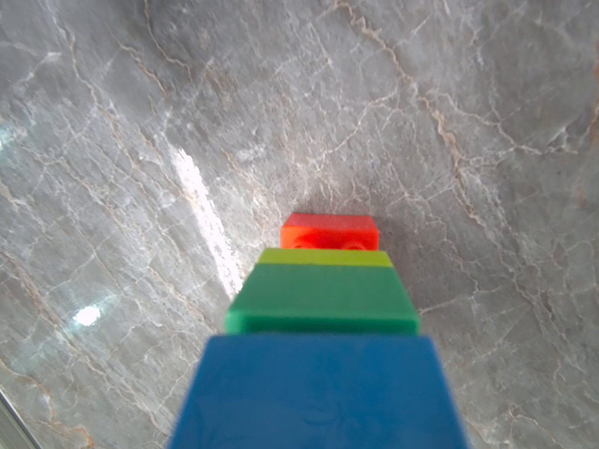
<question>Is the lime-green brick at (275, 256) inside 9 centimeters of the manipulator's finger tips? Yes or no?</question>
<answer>yes</answer>
